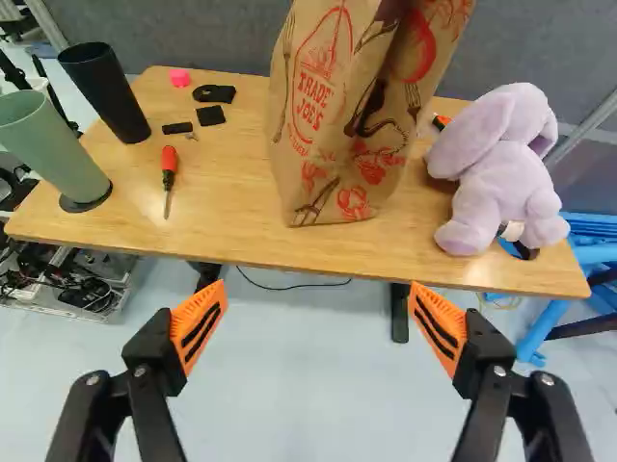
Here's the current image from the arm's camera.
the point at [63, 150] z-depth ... 33.9 cm
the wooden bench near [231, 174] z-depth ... 48.0 cm
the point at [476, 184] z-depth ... 38.3 cm
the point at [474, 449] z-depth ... 7.7 cm
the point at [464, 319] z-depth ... 13.6 cm
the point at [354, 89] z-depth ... 22.7 cm
